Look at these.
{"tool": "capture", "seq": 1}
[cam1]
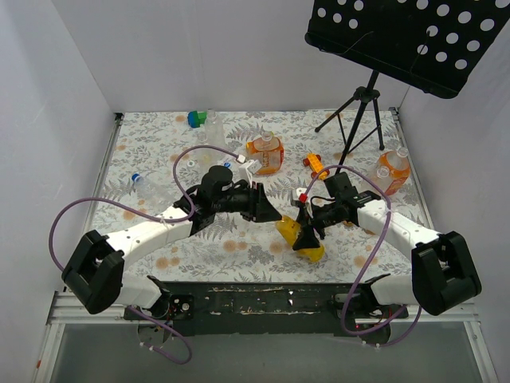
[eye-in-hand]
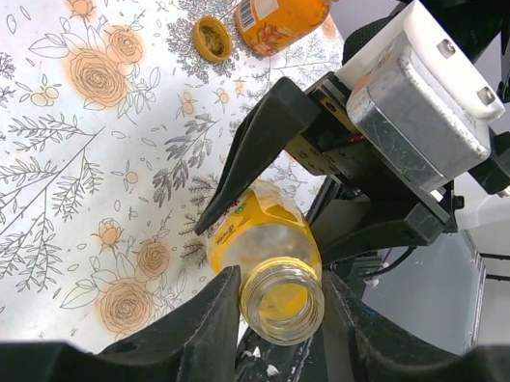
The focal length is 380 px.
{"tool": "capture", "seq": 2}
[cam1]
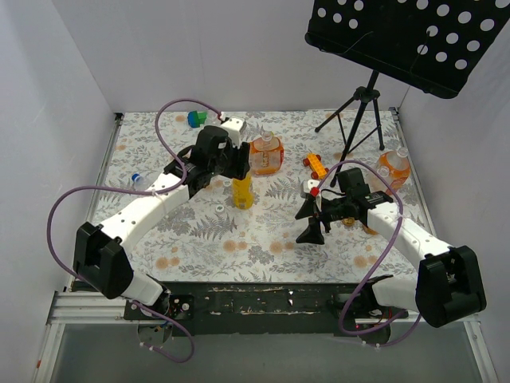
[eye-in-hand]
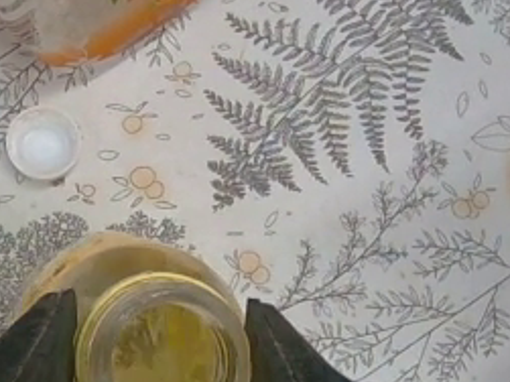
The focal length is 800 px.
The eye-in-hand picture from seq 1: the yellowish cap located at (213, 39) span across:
4.2cm.
